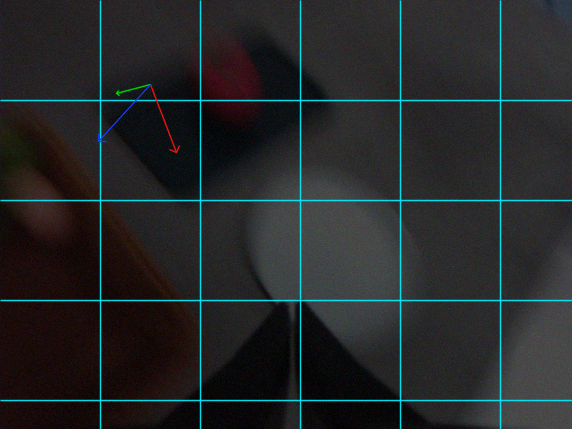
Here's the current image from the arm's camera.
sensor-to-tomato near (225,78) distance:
49.9 centimeters
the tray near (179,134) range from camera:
50.0 centimeters
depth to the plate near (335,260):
45.5 centimeters
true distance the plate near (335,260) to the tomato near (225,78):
25.9 centimeters
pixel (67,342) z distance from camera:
35.7 centimeters
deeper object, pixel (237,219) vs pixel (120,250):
pixel (237,219)
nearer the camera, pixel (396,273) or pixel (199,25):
pixel (396,273)
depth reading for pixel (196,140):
50.1 centimeters
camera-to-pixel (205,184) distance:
47.4 centimeters
